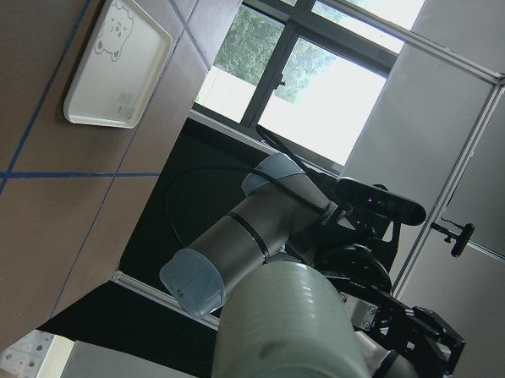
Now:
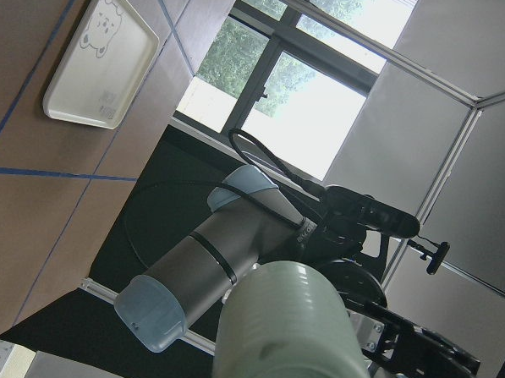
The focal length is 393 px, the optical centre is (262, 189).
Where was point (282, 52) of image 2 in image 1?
[299, 38]
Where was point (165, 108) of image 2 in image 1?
[182, 103]
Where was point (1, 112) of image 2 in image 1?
[25, 120]
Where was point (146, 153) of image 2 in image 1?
[167, 148]
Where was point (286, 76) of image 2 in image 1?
[305, 60]
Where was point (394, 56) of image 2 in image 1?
[412, 37]
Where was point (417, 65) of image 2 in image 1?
[435, 45]
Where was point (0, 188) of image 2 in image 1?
[29, 191]
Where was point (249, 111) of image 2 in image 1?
[267, 99]
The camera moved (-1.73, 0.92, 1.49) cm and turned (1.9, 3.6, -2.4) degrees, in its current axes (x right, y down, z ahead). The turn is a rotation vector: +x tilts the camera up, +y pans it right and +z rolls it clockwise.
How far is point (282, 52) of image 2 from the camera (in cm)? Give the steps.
Same point in image 1: (299, 38)
Lens distortion: small
With the camera's turn undone = (299, 38) rotated by (-1.9, -3.6, 2.4) degrees = (280, 55)
Shift in y = 55 − 52 = 3 px, too small to triangulate
Estimated depth ≈ 275.9 cm
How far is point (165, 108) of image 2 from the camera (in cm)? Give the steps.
Same point in image 1: (182, 103)
Lens distortion: small
With the camera's turn undone = (182, 103) rotated by (-1.9, -3.6, 2.4) degrees = (160, 112)
Shift in x = 160 − 165 = -5 px, too small to triangulate
Estimated depth ≈ 120.2 cm
